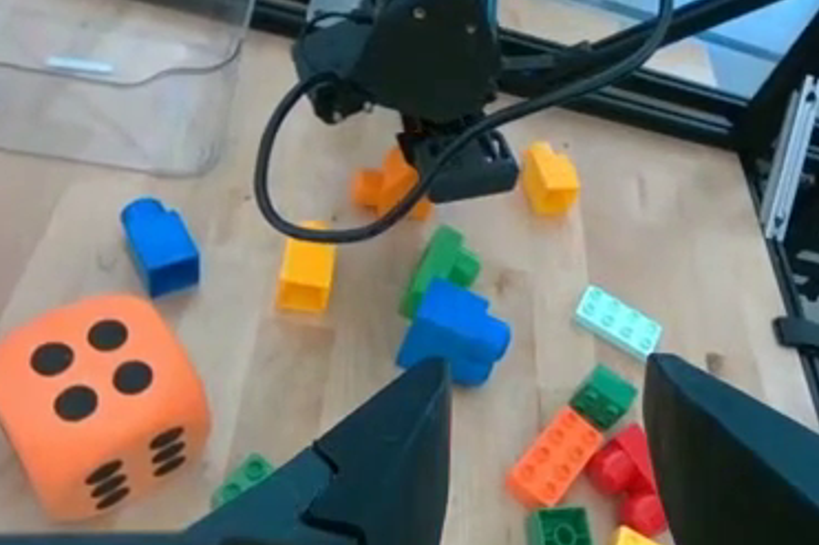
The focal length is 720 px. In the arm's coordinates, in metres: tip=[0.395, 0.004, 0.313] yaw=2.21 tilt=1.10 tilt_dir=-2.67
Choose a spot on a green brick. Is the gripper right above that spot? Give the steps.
Green brick: at (561, 537)
Spot straight below the gripper: below the picture
Gap right in the picture ≈ 0.134 m
Gap up in the picture ≈ 0.092 m
Picture right, in the arm's axes = (cos(yaw), sin(yaw)) = (cos(2.21), sin(2.21)) = (-0.597, 0.803)
Picture up, in the arm's axes = (-sin(yaw), cos(yaw)) = (-0.803, -0.597)
Move = gap right × picture right + gap up × picture up = 0.134 × (-0.597, 0.803) + 0.092 × (-0.803, -0.597) = (-0.154, 0.053) m
Target = tip + move = (0.395, 0.004) + (-0.154, 0.053) = (0.241, 0.057) m
Distance to move = √((-0.154)² + 0.053²) = 0.163 m
Lined up (within 0.02 m)? 0.163 ≥ 0.02, so no
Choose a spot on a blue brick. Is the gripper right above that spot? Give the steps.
Blue brick: at (157, 237)
Spot straight below the gripper: below the picture
Gap right in the picture ≈ -0.127 m
Gap up in the picture ≈ 0.235 m
Picture right, in the arm's axes = (cos(yaw), sin(yaw)) = (cos(2.21), sin(2.21)) = (-0.597, 0.803)
Picture up, in the arm's axes = (-sin(yaw), cos(yaw)) = (-0.803, -0.597)
Move = gap right × picture right + gap up × picture up = -0.127 × (-0.597, 0.803) + 0.235 × (-0.803, -0.597) = (-0.113, -0.242) m
Target = tip + move = (0.395, 0.004) + (-0.113, -0.242) = (0.282, -0.238) m
Distance to move = √((-0.113)² + (-0.242)²) = 0.267 m
Lined up (within 0.02 m)? 0.267 ≥ 0.02, so no
